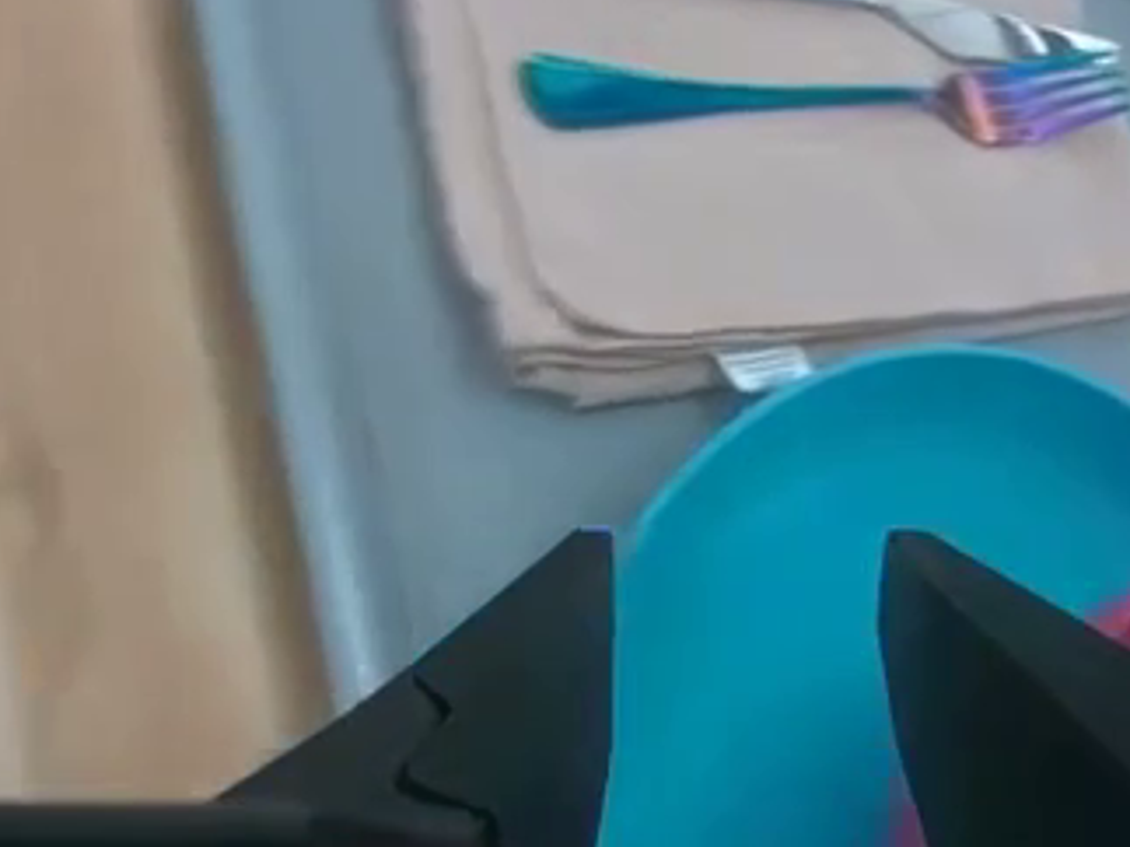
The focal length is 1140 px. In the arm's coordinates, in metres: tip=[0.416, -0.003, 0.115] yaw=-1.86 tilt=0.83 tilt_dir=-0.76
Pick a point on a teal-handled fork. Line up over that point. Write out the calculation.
Teal-handled fork: at (820, 92)
Going straight down, the gripper lands at: (398, 683)
Gap right in the image ≈ 0.103 m
Gap up in the image ≈ 0.161 m
Image right, in the arm's axes = (cos(yaw), sin(yaw)) = (cos(-1.86), sin(-1.86)) = (-0.285, -0.958)
Image up, in the arm's axes = (-sin(yaw), cos(yaw)) = (0.958, -0.285)
Move = gap right · image right + gap up · image up = 0.103 · (-0.285, -0.958) + 0.161 · (0.958, -0.285) = (0.125, -0.145) m
New position = tip + move = (0.416, -0.003) + (0.125, -0.145) = (0.541, -0.148) m
Distance to move = √(0.125² + (-0.145)²) = 0.191 m
Lined up before moving (within 0.02 m)? 0.191 ≥ 0.02, so no
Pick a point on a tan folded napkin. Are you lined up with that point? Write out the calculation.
Tan folded napkin: at (785, 215)
Going straight down, the gripper lands at: (398, 683)
Gap right in the image ≈ 0.087 m
Gap up in the image ≈ 0.118 m
Image right, in the arm's axes = (cos(yaw), sin(yaw)) = (cos(-1.86), sin(-1.86)) = (-0.285, -0.958)
Image up, in the arm's axes = (-sin(yaw), cos(yaw)) = (0.958, -0.285)
Move = gap right · image right + gap up · image up = 0.087 · (-0.285, -0.958) + 0.118 · (0.958, -0.285) = (0.088, -0.117) m
New position = tip + move = (0.416, -0.003) + (0.088, -0.117) = (0.504, -0.120) m
Distance to move = √(0.088² + (-0.117)²) = 0.146 m
Lined up (within 0.02 m)? 0.146 ≥ 0.02, so no
